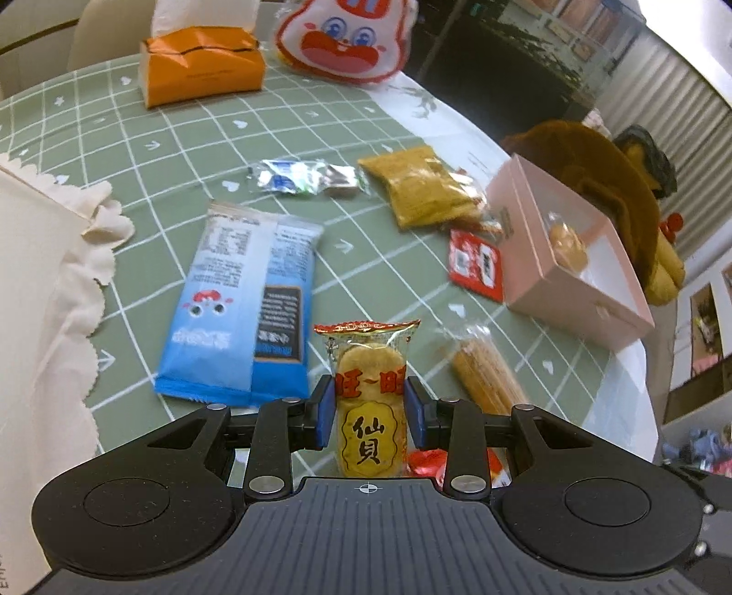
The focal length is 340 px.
Operator: Please compute the straight-line distance between the point at (617, 285) and the point at (159, 416). In cm, please. Answer in a sentence.
Robot: In the real scene, the point at (617, 285) and the point at (159, 416) are separated by 51.4cm, point to point.
Operator: Along the viewing direction, how far away is the point at (617, 285) in cm? Tell me briefly.
Robot: The point at (617, 285) sits 37.4cm from the camera.
Operator: What is the Euclidean distance between the point at (357, 454) and the point at (86, 393) in cm? Answer in a sentence.
Robot: A straight line from the point at (357, 454) to the point at (86, 393) would be 16.4cm long.
Operator: The point at (493, 64) is how far from the camera in cm? Tell me briefly.
Robot: The point at (493, 64) appears at a camera distance of 165.7cm.
Operator: Check whether the point at (289, 332) lies at a greater depth than the point at (357, 454). Answer yes or no.
Robot: Yes
Operator: The point at (86, 393) closer than 10cm to the lens? Answer yes or no.
Robot: No
Operator: Find the distance between the point at (118, 416) and the camera. In cm, please. Answer in a sentence.
Robot: Looking through the camera, the point at (118, 416) is about 15.2cm away.
